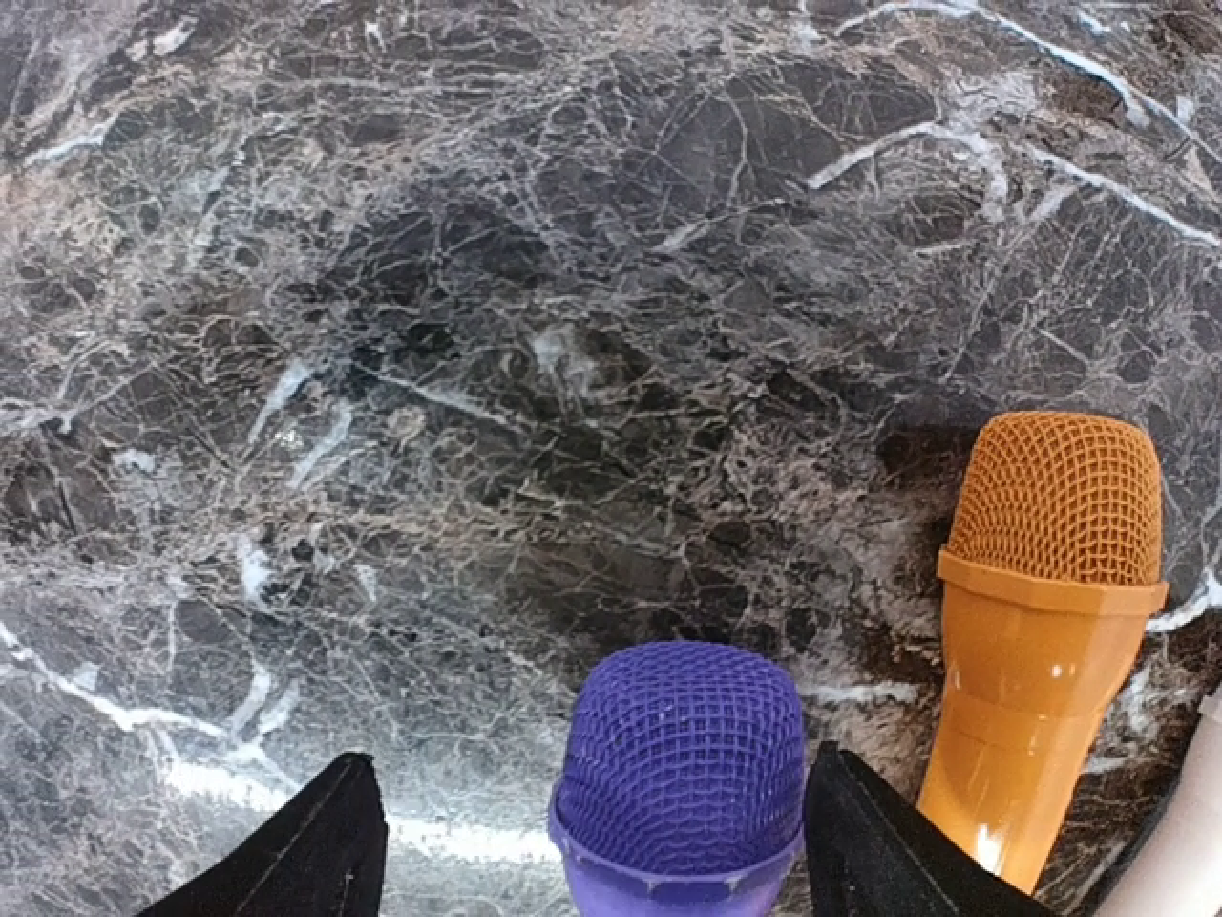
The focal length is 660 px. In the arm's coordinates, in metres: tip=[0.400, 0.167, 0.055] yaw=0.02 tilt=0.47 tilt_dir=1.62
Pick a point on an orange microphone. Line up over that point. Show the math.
Orange microphone: pixel (1051, 562)
Going straight down, the gripper lands at: (596, 781)
Offset right in the picture ≈ 0.078 m
Offset up in the picture ≈ 0.033 m
Picture right, in the arm's axes = (cos(yaw), sin(yaw)) = (cos(0.02), sin(0.02)) = (1.000, 0.020)
Picture up, in the arm's axes = (-sin(yaw), cos(yaw)) = (-0.020, 1.000)
Move = offset right * picture right + offset up * picture up = 0.078 * (1.000, 0.020) + 0.033 * (-0.020, 1.000) = (0.077, 0.035) m
Goal = tip + move = (0.400, 0.167) + (0.077, 0.035) = (0.477, 0.202) m
Length of the move = sqrt(0.077^2 + 0.035^2) = 0.085 m
Lined up to begin with (within 0.02 m)? 0.085 >= 0.02, so no
